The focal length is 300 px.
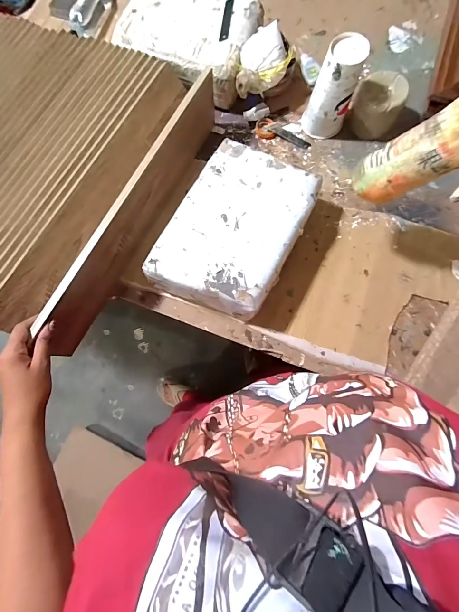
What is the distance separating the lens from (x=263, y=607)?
0.164 meters

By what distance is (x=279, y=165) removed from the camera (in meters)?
0.508

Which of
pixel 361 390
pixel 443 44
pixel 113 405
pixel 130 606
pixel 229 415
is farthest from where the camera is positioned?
pixel 113 405

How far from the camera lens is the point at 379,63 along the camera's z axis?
64.2 centimetres

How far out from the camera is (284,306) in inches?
22.25

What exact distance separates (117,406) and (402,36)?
1.611 meters

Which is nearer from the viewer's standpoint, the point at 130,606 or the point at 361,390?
the point at 130,606

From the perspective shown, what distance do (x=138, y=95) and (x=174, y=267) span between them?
343 millimetres

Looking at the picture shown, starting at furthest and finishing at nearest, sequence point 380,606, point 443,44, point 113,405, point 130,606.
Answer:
point 113,405 → point 443,44 → point 130,606 → point 380,606

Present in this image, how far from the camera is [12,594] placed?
0.323 m

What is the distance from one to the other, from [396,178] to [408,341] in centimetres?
30.4

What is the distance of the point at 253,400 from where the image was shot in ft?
1.047

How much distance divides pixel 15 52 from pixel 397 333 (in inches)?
35.52

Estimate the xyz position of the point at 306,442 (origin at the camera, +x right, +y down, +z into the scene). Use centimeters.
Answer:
(5.1, 9.0, 21.6)

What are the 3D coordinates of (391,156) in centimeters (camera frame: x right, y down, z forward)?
(20.1, -18.8, 37.1)

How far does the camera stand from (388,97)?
21.60 inches

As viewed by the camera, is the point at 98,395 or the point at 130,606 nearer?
the point at 130,606

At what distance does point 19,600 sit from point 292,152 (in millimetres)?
774

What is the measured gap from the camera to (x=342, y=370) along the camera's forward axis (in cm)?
54.3

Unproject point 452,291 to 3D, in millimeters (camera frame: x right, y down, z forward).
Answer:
(405, -30, 574)

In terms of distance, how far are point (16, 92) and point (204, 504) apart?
72.8cm

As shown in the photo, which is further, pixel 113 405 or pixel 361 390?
pixel 113 405

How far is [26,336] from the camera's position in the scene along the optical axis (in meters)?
0.405
